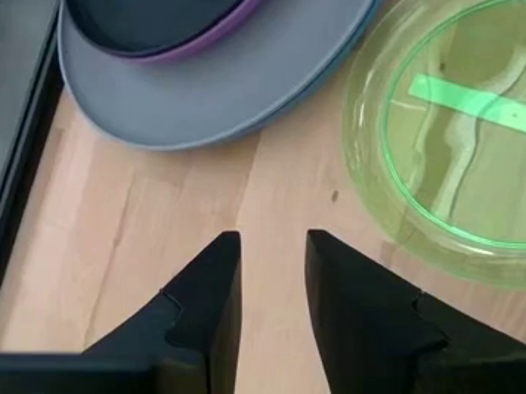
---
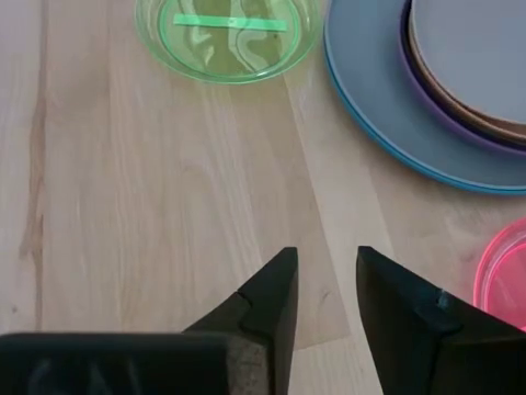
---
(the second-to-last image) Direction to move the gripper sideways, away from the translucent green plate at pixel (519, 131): left.
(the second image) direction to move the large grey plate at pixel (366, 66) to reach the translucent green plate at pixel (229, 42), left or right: left
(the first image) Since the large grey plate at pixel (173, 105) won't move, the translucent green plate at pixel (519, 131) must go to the left in the image to meet it.
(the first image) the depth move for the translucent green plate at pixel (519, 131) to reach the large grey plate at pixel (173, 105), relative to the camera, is farther
